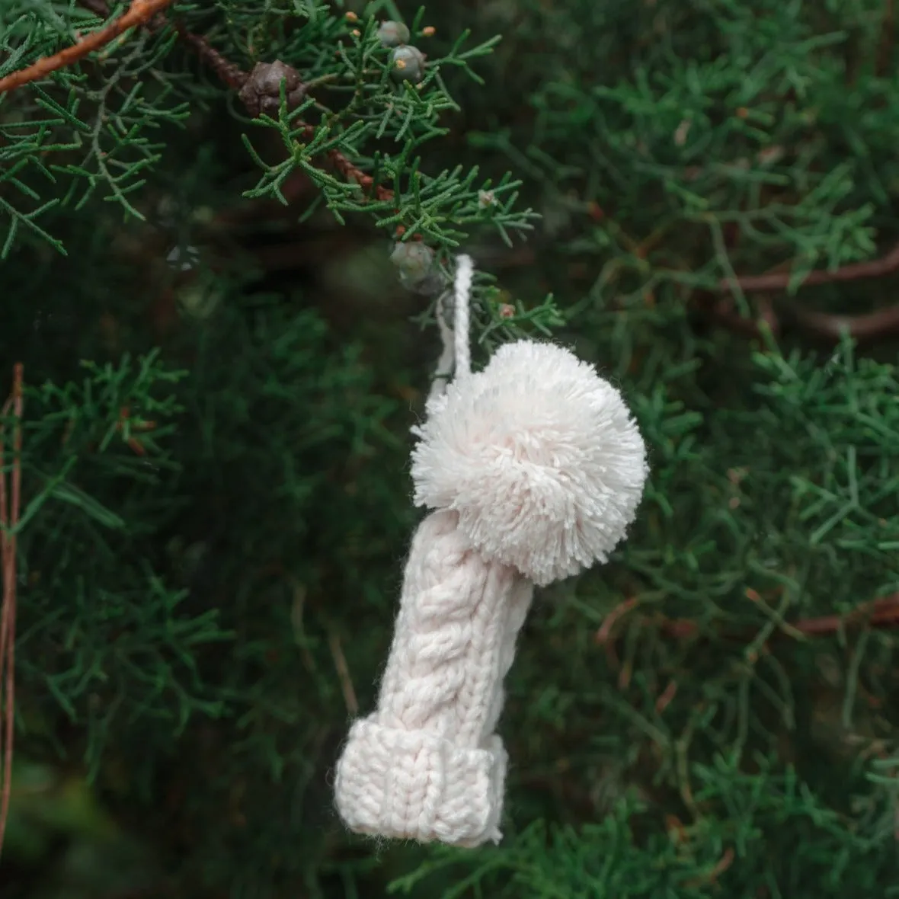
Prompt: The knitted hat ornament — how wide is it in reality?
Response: The physical width of the knitted hat ornament comes out to 4.1 cm.

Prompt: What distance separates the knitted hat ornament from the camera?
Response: The knitted hat ornament sits 34.7 cm from the camera.

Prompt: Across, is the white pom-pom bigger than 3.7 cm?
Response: Yes.

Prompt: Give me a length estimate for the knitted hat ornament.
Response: Taking its longest dimension, the knitted hat ornament measures about 11.1 cm.

